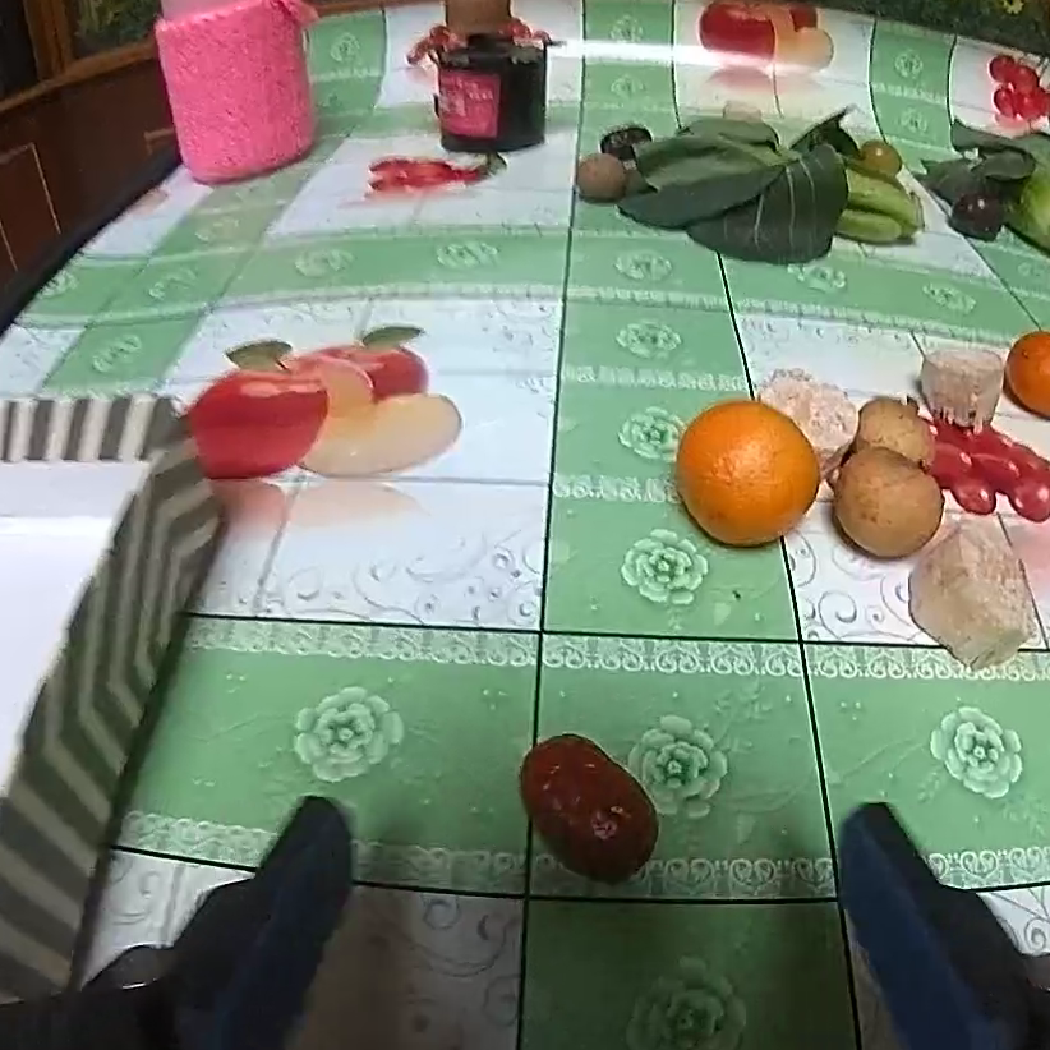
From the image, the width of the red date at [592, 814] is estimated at 1.9 centimetres.
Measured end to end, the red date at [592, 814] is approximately 2.8 centimetres.
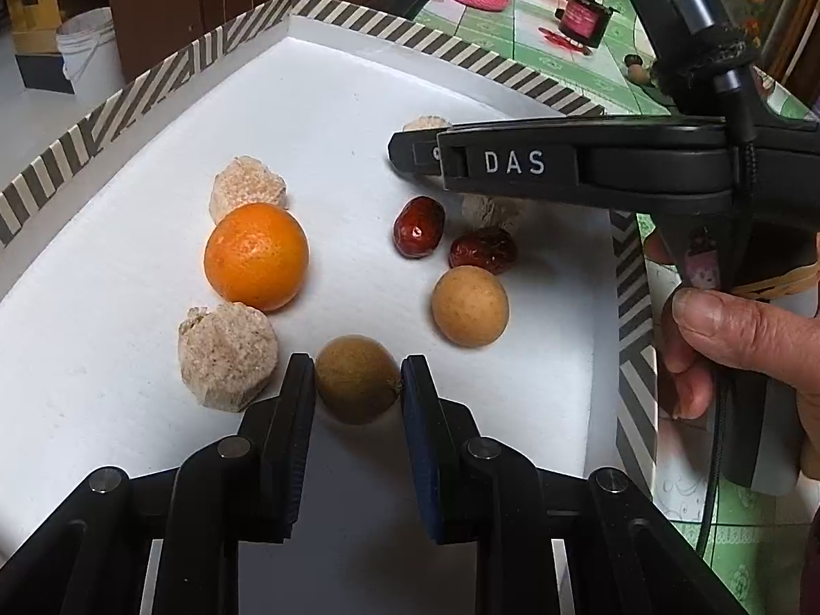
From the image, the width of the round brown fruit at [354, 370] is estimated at 2.3 centimetres.
